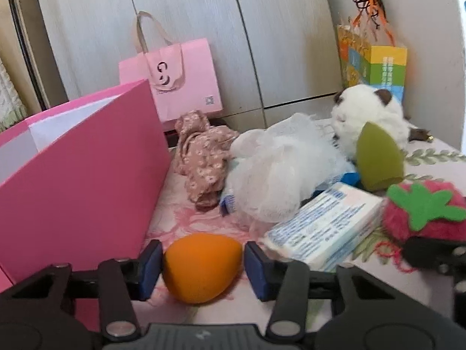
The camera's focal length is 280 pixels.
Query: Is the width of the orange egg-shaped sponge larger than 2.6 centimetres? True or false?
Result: True.
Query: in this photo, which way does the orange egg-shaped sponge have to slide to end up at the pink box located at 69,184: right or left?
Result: left
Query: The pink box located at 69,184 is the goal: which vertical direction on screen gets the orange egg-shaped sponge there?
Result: up
